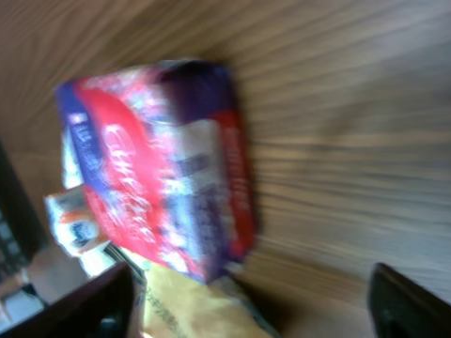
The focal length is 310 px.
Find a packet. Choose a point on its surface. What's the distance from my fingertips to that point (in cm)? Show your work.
Where the fingertips would meet: pixel (249, 279), depth ≈ 9.5 cm
Packet: pixel (149, 116), depth ≈ 14.7 cm
Ahead = object depth - fingertip depth = 14.7 - 9.5 = 5.2 cm
Right of the fingertips ≈ -4.8 cm
Down from the fingertips ≈ -5.9 cm
Distance = √(ahead² + right² + down²) = √(5.2² + (-4.8)² + (-5.9)²) = 9.2 cm
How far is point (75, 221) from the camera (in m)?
0.235
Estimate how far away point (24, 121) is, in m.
0.418
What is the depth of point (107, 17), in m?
0.231
